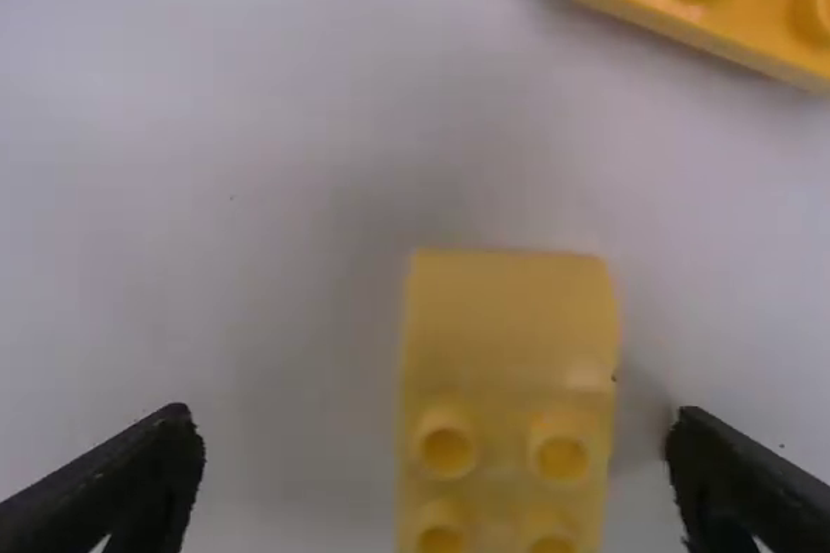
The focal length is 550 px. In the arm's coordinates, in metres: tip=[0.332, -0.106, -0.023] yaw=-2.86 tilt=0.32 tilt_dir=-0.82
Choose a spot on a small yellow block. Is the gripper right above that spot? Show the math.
Small yellow block: pixel (508, 332)
Spot straight below the gripper: (431, 436)
Error right in the picture ~ 0.013 m
Error up in the picture ~ 0.023 m
Picture right, in the arm's axes = (cos(yaw), sin(yaw)) = (cos(-2.86), sin(-2.86)) = (-0.961, -0.278)
Picture up, in the arm's axes = (-sin(yaw), cos(yaw)) = (0.278, -0.961)
Move = error right * picture right + error up * picture up = 0.013 * (-0.961, -0.278) + 0.023 * (0.278, -0.961) = (-0.006, -0.026) m
Goal = tip + move = (0.332, -0.106) + (-0.006, -0.026) = (0.326, -0.132) m
Length of the move = sqrt((-0.006)**2 + (-0.026)**2) = 0.027 m
Lined up (within 0.02 m)? 0.027 >= 0.02, so no
